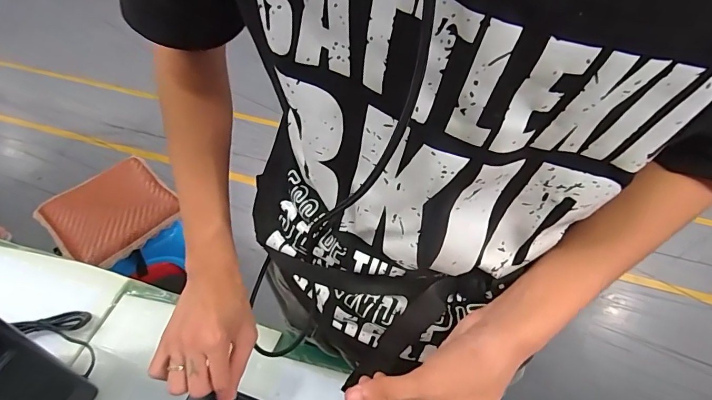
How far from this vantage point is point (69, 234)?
1050 millimetres

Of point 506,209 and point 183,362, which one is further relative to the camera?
point 183,362

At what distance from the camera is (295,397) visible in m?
0.63

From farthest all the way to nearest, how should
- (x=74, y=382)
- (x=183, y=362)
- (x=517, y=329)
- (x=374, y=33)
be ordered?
(x=74, y=382) → (x=183, y=362) → (x=517, y=329) → (x=374, y=33)

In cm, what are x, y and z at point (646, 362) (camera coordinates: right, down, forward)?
(134.7, 75.6, 196.3)

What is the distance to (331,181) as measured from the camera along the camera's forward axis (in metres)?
0.31

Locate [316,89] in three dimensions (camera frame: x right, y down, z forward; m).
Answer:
(-0.025, -0.070, 0.268)

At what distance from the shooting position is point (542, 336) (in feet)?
0.98

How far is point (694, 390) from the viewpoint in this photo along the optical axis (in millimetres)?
1741

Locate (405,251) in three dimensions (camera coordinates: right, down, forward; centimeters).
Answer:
(3.8, 3.9, 32.4)

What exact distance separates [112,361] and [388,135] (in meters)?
0.62

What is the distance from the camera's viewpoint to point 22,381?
0.49 meters

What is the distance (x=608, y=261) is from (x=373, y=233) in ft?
0.58

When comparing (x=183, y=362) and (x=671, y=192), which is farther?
(x=183, y=362)

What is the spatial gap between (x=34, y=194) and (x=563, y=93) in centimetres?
228.7

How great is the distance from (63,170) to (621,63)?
242.5 centimetres

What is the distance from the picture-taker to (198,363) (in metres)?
0.40

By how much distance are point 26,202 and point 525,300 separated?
219.7 centimetres

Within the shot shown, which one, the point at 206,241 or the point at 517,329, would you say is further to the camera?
the point at 206,241

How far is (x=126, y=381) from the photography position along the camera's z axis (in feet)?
2.09

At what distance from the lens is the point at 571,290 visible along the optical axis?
1.018 feet

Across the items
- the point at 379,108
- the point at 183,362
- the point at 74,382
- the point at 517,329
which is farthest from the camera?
the point at 74,382

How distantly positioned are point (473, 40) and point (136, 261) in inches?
43.12
